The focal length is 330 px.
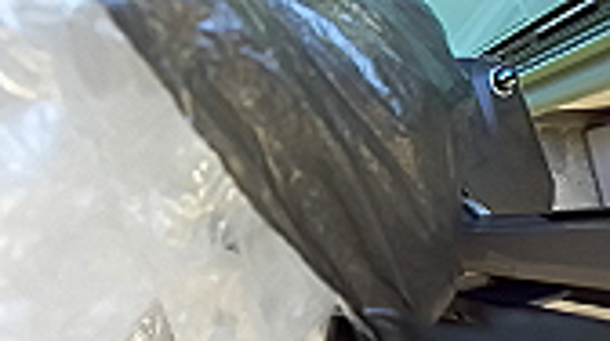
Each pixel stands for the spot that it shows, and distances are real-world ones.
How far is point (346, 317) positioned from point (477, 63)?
1.963 feet

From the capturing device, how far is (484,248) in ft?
0.74

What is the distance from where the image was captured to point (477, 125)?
558 millimetres

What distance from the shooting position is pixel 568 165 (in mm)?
989

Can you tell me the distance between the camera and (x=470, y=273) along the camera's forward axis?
237 millimetres

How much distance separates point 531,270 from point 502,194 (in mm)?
390

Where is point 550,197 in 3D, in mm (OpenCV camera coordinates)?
(438, 48, 587)

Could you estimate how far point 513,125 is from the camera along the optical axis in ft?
1.92

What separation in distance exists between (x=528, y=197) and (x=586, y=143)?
0.65 meters

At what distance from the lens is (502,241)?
219 millimetres

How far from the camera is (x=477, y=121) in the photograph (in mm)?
559

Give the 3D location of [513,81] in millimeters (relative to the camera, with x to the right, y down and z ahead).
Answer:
(369, -158, 581)

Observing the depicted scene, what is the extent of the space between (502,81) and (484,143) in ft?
0.40

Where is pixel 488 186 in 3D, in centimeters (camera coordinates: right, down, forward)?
(30.3, 2.7, 54.5)

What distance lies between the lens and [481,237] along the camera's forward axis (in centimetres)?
22.8

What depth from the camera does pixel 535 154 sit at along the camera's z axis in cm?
58.9
